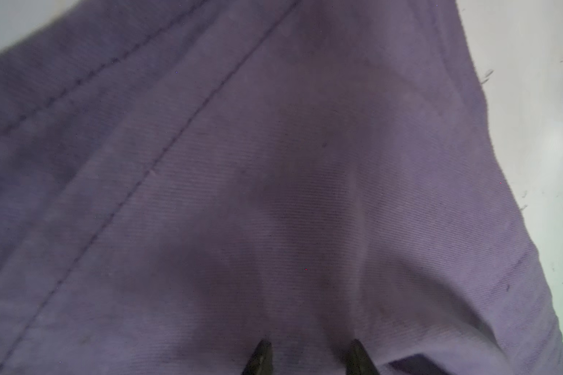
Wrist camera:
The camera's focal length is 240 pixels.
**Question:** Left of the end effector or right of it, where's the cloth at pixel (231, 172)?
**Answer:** Left, that's it.

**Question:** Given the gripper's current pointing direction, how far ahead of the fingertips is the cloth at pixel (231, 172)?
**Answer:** About 2.9 centimeters.

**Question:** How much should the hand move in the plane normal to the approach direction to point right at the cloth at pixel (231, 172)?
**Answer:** Go 3.0 centimeters left and 5.8 centimeters up.

